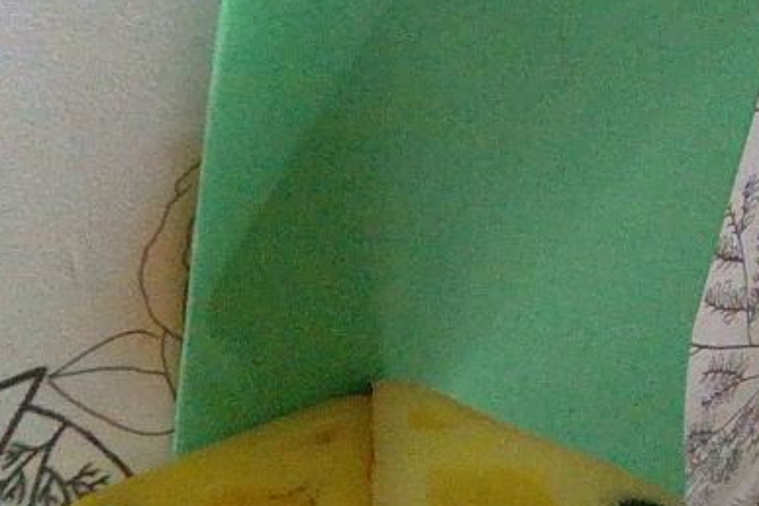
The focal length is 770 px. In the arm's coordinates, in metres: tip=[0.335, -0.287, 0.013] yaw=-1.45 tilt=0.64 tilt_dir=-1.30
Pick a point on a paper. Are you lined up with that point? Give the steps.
Paper: at (457, 130)
Going straight down, the gripper lands at: (368, 420)
Gap right in the picture: about 0.011 m
Gap up in the picture: about 0.036 m
Picture right, in the arm's axes = (cos(yaw), sin(yaw)) = (cos(-1.45), sin(-1.45)) = (0.121, -0.993)
Picture up, in the arm's axes = (-sin(yaw), cos(yaw)) = (0.993, 0.121)
Move = gap right * picture right + gap up * picture up = 0.011 * (0.121, -0.993) + 0.036 * (0.993, 0.121) = (0.037, -0.007) m
New position = tip + move = (0.335, -0.287) + (0.037, -0.007) = (0.372, -0.294) m
Length of the move = sqrt(0.037^2 + (-0.007)^2) = 0.038 m
Lined up (within 0.02 m)? 0.038 >= 0.02, so no
